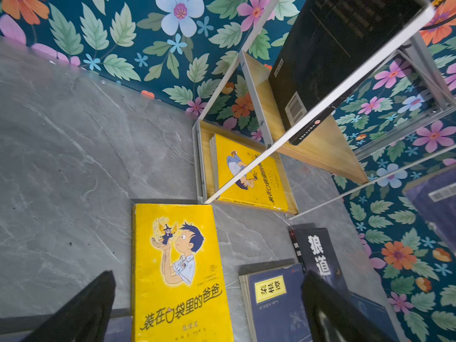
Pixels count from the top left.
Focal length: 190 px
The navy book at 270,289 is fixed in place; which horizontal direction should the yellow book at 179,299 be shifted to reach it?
right

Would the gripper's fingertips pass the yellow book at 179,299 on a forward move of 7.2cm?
no

